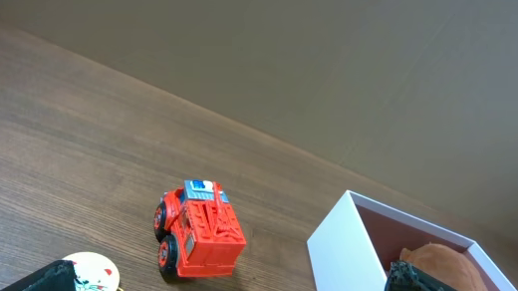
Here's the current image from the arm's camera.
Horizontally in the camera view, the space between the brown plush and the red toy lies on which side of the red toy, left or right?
right
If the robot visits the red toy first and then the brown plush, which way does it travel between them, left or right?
right
